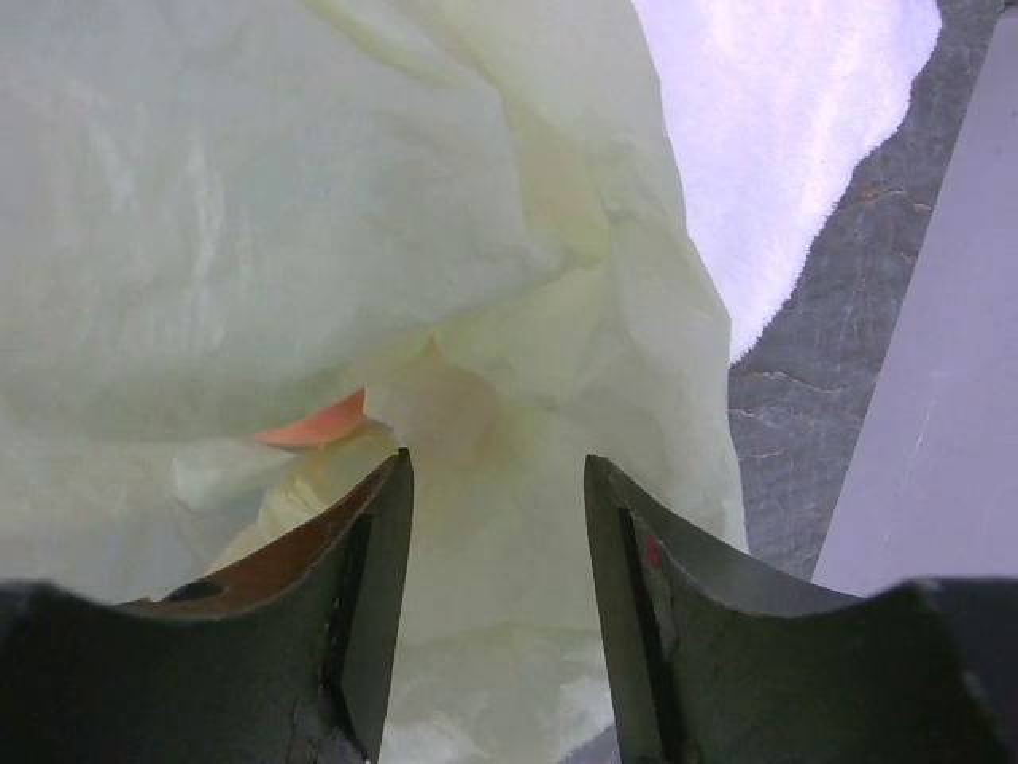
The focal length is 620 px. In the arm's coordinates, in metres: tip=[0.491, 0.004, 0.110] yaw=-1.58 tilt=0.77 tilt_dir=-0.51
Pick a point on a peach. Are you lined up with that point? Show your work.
Peach: at (310, 427)
Where the gripper would land, going straight down: (437, 426)
Gap right in the image ≈ -0.035 m
Gap up in the image ≈ 0.001 m
Image right, in the arm's axes = (cos(yaw), sin(yaw)) = (cos(-1.58), sin(-1.58)) = (-0.009, -1.000)
Image up, in the arm's axes = (-sin(yaw), cos(yaw)) = (1.000, -0.009)
Move = gap right × image right + gap up × image up = -0.035 × (-0.009, -1.000) + 0.001 × (1.000, -0.009) = (0.001, 0.035) m
New position = tip + move = (0.491, 0.004) + (0.001, 0.035) = (0.492, 0.039) m
Length of the move = √(0.001² + 0.035²) = 0.035 m
Lined up (within 0.02 m)? 0.035 ≥ 0.02, so no
